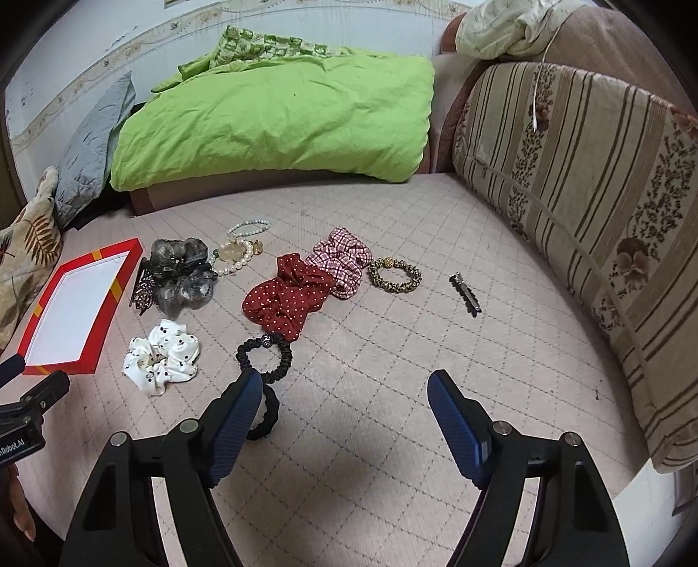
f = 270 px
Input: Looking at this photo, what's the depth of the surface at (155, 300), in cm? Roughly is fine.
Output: 28 cm
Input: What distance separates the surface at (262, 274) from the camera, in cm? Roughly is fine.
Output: 34 cm
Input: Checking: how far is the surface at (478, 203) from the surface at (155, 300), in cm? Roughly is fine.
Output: 58 cm
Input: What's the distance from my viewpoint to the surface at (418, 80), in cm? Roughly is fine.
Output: 42 cm
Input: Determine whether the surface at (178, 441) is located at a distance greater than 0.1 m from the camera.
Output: No
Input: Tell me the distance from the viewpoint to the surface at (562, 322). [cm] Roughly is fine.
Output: 26 cm
